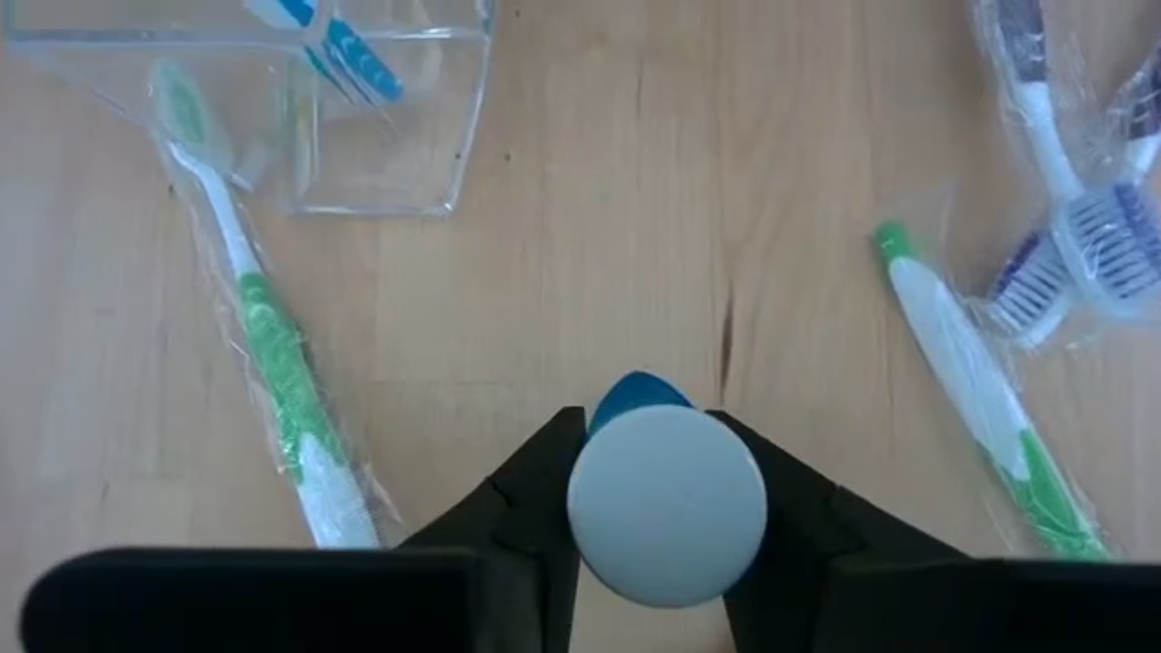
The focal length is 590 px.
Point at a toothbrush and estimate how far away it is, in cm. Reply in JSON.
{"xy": [956, 354], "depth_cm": 14.7}
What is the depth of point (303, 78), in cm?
17.9
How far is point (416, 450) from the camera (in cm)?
15.8
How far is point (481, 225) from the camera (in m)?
0.168
